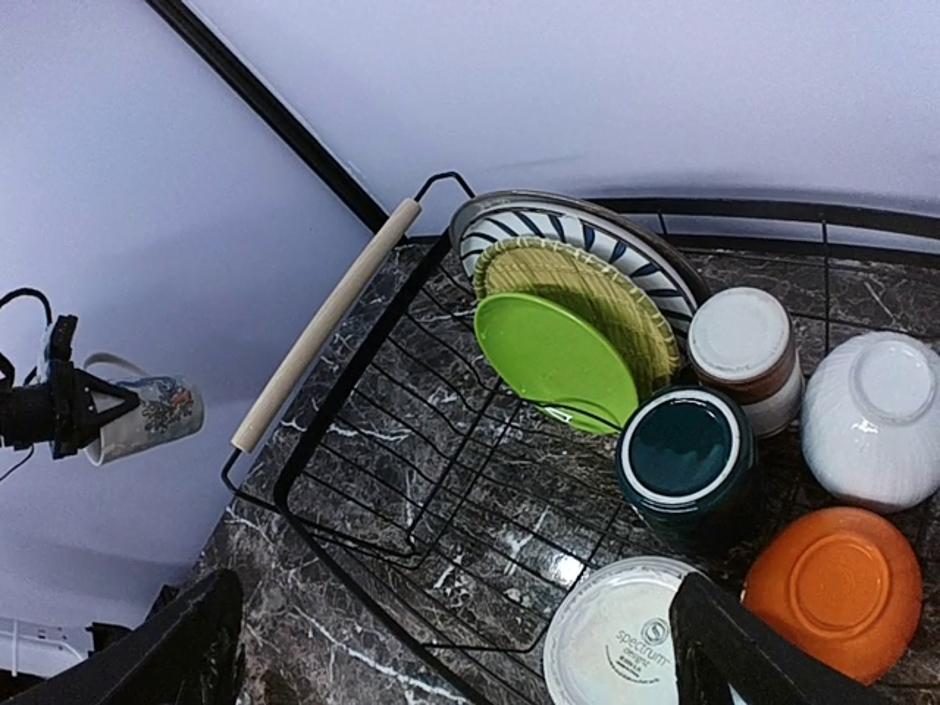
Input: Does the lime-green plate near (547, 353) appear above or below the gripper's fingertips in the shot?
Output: above
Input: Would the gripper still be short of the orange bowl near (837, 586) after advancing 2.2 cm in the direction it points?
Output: yes
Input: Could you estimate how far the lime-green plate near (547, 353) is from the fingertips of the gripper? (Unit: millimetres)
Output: 315 mm
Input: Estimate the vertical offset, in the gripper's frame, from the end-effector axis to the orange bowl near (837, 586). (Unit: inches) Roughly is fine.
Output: down by 4 in
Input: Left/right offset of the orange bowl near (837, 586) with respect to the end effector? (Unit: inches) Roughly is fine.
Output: right by 8 in
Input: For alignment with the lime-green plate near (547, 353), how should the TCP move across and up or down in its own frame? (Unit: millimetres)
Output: right by 71 mm / down by 83 mm
